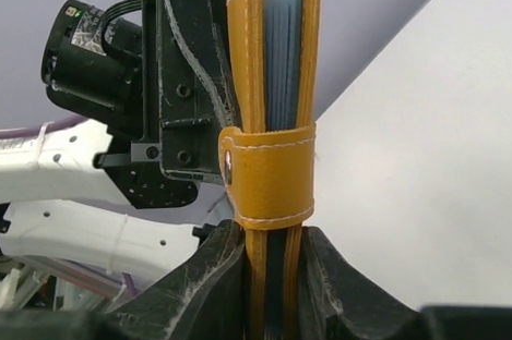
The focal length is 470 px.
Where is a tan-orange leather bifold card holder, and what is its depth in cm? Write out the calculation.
Position in the image: (264, 153)
Edge pixels: (220, 160), (313, 163)
Size in pixels = √((313 − 220)² + (163 − 160)²) = 93 px
Real size ≈ 2.4 cm
Depth = focal length × real size / size in pixels = 470 × 2.4 / 93 = 12.1 cm
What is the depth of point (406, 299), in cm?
48.0
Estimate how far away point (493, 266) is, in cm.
43.3
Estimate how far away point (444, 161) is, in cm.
53.9
